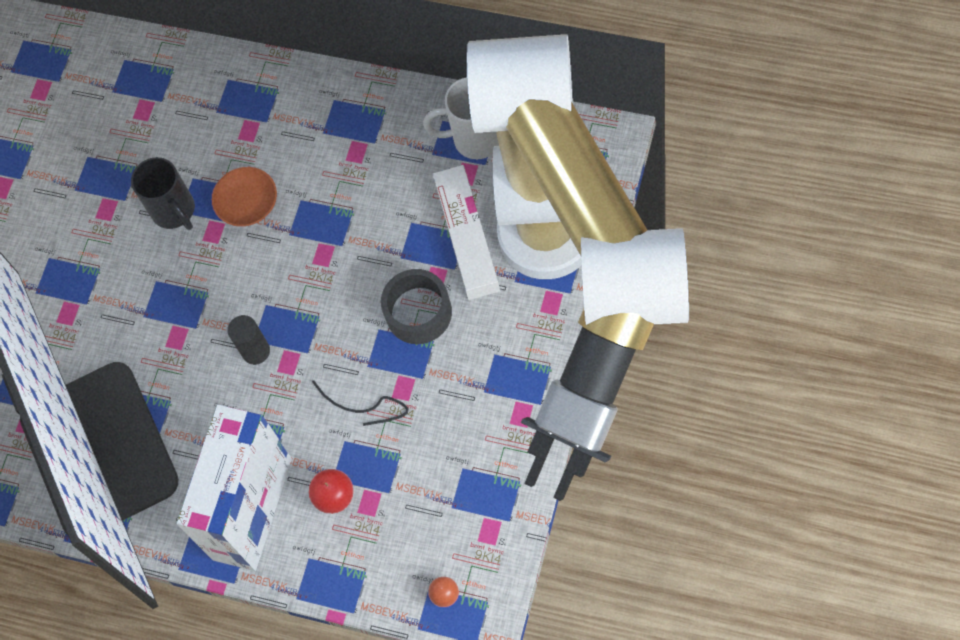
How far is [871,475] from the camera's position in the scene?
303.2 cm

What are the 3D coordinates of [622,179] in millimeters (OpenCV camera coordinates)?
(204, -201, 2486)

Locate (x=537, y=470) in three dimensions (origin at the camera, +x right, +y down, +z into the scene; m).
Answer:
(0.066, 0.172, 1.985)

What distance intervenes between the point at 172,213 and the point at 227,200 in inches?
3.44

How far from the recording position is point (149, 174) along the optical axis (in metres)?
2.495

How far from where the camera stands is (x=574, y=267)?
7.964 ft

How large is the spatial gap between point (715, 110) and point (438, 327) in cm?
113.5

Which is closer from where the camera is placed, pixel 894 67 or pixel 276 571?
pixel 276 571

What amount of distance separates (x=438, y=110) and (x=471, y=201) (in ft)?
0.445

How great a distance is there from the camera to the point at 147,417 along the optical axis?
241.3cm

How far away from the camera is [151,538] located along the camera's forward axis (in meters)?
2.357

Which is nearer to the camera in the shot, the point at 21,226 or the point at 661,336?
the point at 21,226

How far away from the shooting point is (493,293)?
244.1cm

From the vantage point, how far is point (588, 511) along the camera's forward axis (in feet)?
10.035

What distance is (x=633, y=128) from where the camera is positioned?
251.5 centimetres

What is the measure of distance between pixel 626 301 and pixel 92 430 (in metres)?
0.879

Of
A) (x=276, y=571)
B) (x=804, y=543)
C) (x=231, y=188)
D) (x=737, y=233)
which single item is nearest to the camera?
(x=276, y=571)
